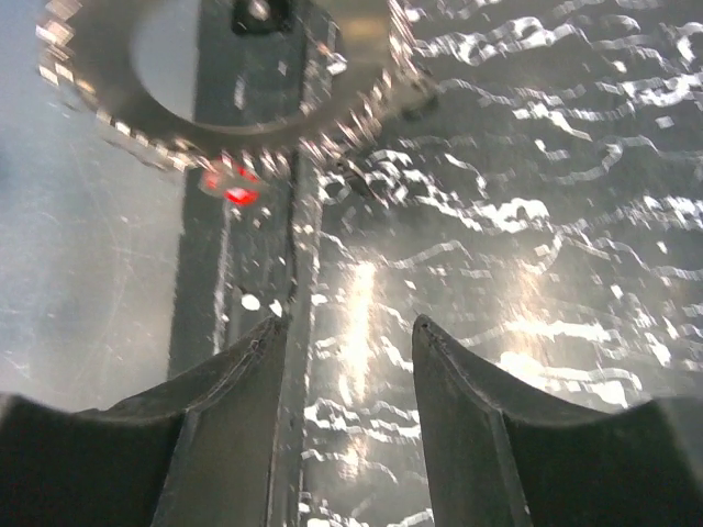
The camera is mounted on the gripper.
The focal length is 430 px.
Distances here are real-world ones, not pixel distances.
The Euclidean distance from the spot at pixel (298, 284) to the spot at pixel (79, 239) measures 27 cm.
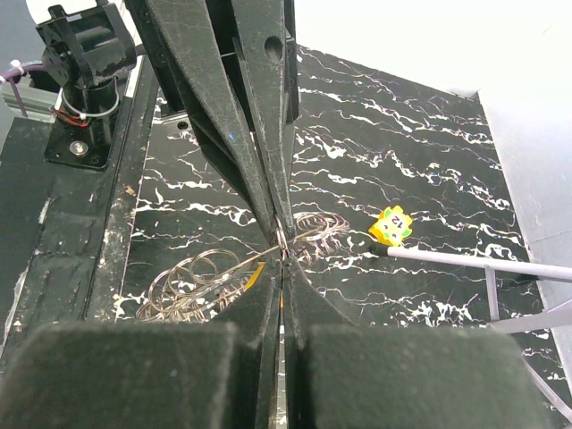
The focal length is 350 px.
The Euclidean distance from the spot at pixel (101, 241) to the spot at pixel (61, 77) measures 19 cm.
